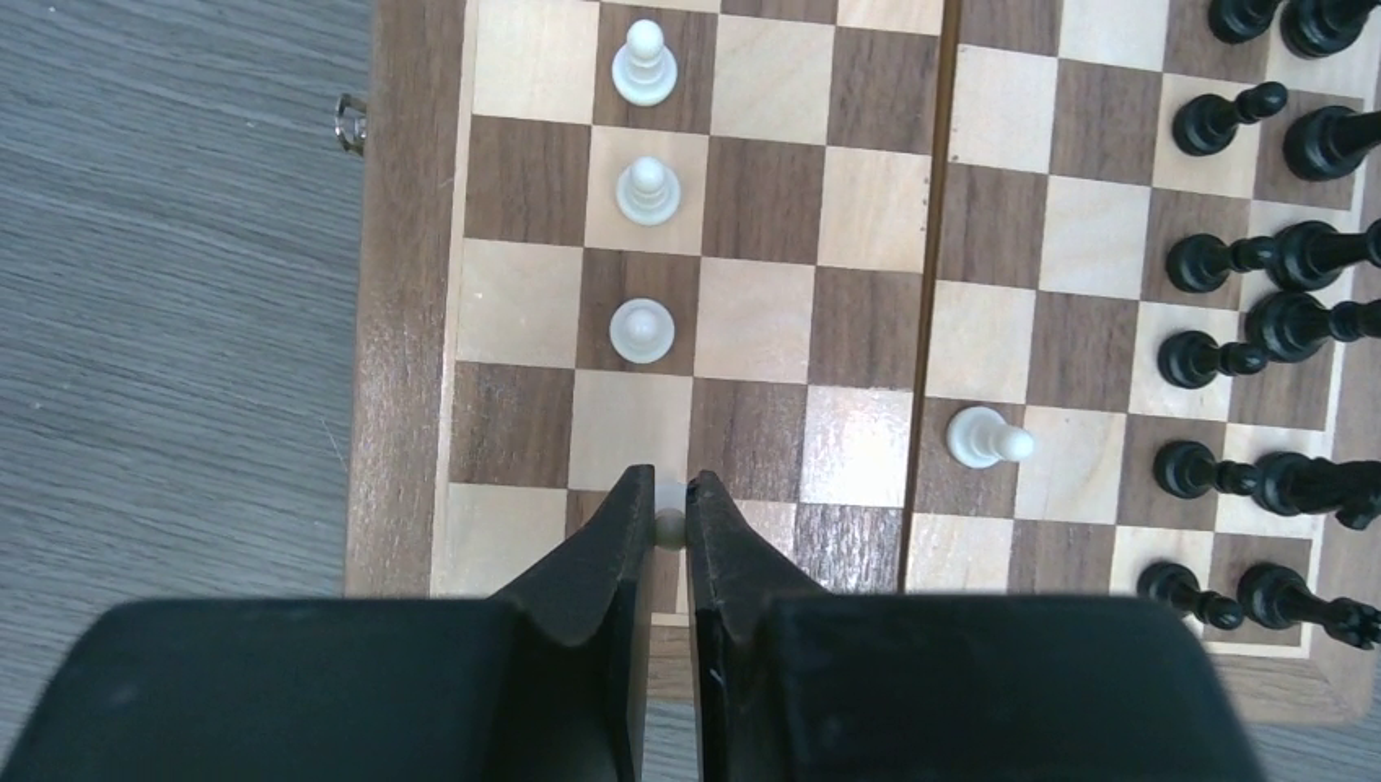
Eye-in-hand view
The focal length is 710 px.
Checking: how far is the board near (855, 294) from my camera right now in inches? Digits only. 7.2
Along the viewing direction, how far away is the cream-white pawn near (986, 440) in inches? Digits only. 6.9
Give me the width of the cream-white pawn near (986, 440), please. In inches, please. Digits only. 0.6
